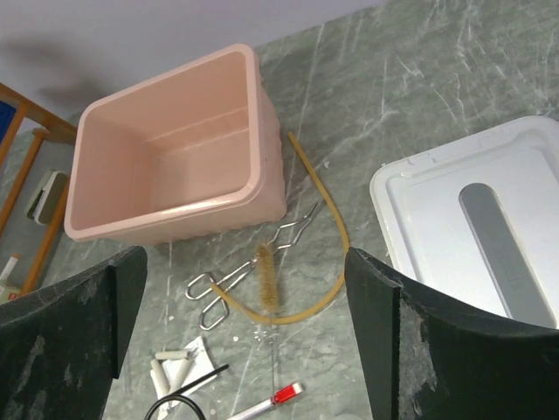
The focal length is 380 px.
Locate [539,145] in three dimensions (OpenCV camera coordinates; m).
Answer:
(0.282, -0.070, 0.424)

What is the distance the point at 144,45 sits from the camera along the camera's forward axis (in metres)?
0.649

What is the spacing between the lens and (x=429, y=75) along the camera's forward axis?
1.694ft

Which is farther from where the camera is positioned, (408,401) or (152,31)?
(152,31)

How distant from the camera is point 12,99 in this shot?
23.10 inches

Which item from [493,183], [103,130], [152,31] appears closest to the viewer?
[493,183]

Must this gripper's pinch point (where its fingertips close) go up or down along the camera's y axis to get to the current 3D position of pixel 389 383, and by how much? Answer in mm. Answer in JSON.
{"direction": "down", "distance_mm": 27}

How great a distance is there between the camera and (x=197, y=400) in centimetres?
49.5

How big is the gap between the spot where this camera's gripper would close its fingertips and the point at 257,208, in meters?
0.316

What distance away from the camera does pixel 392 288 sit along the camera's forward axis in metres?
0.098

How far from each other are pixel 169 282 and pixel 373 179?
33.3 centimetres

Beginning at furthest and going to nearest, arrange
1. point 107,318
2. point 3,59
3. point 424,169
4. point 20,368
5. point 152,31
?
point 3,59 > point 152,31 > point 424,169 > point 107,318 > point 20,368

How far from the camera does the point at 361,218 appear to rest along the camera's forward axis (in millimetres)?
490

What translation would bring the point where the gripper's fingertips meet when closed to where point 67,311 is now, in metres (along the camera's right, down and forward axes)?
(-0.037, 0.006, -0.061)

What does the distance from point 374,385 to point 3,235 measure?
877 mm

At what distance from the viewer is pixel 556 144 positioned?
0.418 m

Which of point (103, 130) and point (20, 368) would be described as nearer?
point (20, 368)

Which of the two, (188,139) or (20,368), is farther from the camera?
(188,139)

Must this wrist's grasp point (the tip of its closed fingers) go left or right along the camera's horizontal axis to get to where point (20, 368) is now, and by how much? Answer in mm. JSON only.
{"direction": "left", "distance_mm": 36}

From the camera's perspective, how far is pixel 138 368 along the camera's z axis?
1.786ft

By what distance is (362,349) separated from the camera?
12.5 cm

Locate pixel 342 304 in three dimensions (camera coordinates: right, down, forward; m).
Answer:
(0.076, 0.114, 0.465)

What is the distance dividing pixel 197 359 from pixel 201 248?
0.156 metres

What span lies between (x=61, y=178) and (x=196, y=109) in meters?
0.331

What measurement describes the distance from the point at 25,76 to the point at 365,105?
650 mm

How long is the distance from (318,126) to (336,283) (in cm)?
23.0

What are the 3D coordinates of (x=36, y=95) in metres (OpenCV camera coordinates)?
(-0.510, -0.239, 0.760)
